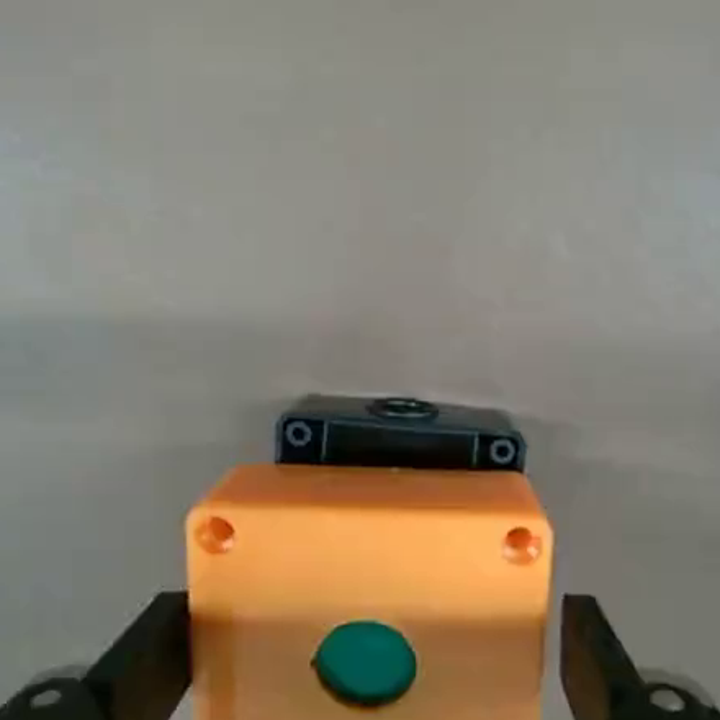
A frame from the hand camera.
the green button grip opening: 19 mm
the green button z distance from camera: 131 mm
